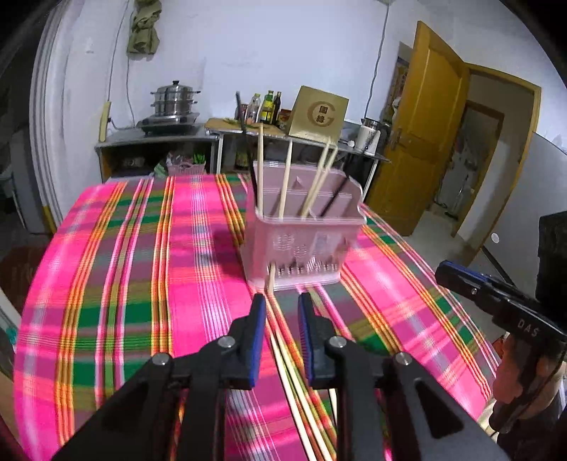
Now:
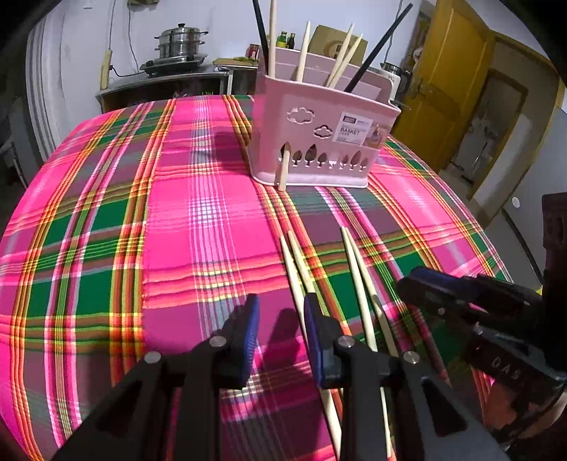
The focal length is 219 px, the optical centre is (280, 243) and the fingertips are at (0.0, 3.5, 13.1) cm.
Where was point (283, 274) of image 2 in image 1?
[273, 363]
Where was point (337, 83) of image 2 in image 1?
[313, 204]
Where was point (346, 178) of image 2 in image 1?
[321, 277]
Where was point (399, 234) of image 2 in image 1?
[362, 321]
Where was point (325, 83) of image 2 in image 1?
[303, 205]
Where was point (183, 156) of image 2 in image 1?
[189, 259]
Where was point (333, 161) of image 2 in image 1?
[310, 266]
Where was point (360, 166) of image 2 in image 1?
[333, 265]
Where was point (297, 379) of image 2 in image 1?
[286, 430]
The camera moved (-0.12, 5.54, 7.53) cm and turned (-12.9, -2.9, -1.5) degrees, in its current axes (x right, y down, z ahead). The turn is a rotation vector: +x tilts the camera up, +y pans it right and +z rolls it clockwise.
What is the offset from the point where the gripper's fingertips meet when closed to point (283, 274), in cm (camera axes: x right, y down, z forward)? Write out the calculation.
Match in image 1: (273, 363)
Lens distortion: too large to triangulate
Depth ≈ 15.7 cm
Right of the camera = (x - centre x) × depth / focal length = (283 - 280) × 15.7 / 219 = 0.2 cm
Down from the camera = (y - centre y) × depth / focal length = (274 - 243) × 15.7 / 219 = 2.2 cm
From the fingertips = (right, down, depth) - fingertips = (0.2, 2.2, 15.7) - (0.0, 3.5, 13.1) = (0.2, -1.3, 2.6) cm
If I closed now, would that point be between the fingertips? no
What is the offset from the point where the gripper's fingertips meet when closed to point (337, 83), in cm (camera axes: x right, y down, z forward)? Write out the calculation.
Match in image 1: (313, 204)
Lens distortion: too large to triangulate
Depth ≈ 18.1 cm
Right of the camera ≈ 6.1 cm
Down from the camera ≈ -17.0 cm
From the fingertips = (right, down, depth) - fingertips = (6.1, -17.0, 18.1) - (0.0, 3.5, 13.1) = (6.1, -20.5, 5.0) cm
If I closed now, would that point be between the fingertips? no
